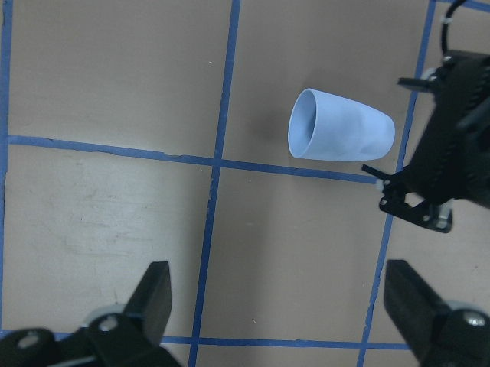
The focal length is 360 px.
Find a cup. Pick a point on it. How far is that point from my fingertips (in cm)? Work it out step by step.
Where the fingertips would meet: pixel (276, 269), depth ~ 15.9 cm
Cup: pixel (332, 128), depth ~ 37.5 cm
Forward = object depth - fingertip depth = 37.5 - 15.9 = 21.6 cm
Right of the fingertips ~ 7.4 cm
Down from the fingertips ~ -9.5 cm
Distance = sqrt(forward**2 + right**2 + down**2) = sqrt(21.6**2 + 7.4**2 + (-9.5)**2) = 24.7 cm
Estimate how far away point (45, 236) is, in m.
0.419
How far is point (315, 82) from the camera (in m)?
0.436
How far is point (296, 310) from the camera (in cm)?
48.5
